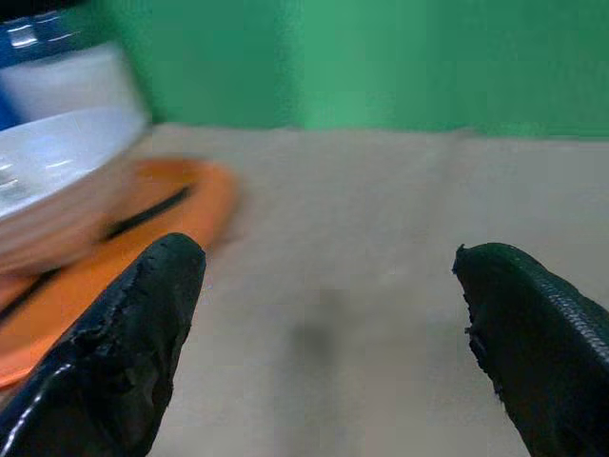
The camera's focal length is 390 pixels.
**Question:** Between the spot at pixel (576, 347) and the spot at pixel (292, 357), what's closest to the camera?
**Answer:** the spot at pixel (576, 347)

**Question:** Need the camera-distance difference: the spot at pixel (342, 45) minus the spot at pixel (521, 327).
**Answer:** 22.7 cm

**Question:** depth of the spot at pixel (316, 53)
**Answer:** 31.4 cm

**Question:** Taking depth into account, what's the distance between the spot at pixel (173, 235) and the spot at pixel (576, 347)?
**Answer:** 8.4 cm

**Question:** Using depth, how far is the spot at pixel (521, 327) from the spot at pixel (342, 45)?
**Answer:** 27.9 cm

